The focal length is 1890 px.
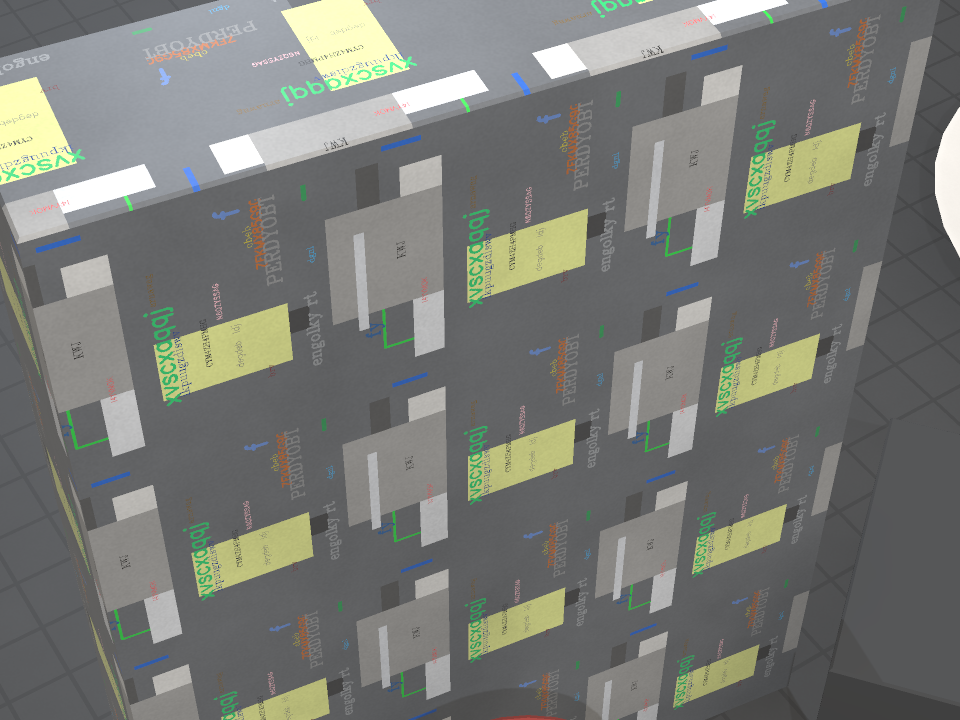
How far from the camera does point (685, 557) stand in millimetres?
536

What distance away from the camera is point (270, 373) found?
40.8cm

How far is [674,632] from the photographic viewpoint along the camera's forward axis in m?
0.563

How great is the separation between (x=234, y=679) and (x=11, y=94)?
0.561ft

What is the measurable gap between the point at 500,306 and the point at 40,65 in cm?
11.3

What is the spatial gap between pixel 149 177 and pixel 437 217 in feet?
0.209

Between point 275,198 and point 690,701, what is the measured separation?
0.285m

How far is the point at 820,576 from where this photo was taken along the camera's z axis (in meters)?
0.651

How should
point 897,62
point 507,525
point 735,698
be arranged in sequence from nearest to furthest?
point 897,62 < point 507,525 < point 735,698

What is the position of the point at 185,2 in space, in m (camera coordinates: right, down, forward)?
(-0.136, -0.165, 0.872)

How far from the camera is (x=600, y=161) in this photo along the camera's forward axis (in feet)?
1.335

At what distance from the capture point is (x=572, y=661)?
549 mm

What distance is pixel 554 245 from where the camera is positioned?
0.419 metres

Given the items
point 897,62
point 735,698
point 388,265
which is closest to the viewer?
point 388,265

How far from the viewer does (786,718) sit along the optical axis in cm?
61.2

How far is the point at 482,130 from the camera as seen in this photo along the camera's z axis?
385 mm

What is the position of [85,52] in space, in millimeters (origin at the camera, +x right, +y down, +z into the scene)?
(-82, -64, 392)

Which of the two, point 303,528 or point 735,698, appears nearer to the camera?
point 303,528

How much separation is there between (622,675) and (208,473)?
191 millimetres

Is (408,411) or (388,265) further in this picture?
(408,411)

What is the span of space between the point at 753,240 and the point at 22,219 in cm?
17.7

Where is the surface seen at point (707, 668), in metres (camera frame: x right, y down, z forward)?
(0.071, 0.096, 0.587)

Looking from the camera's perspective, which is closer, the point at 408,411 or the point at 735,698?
the point at 408,411
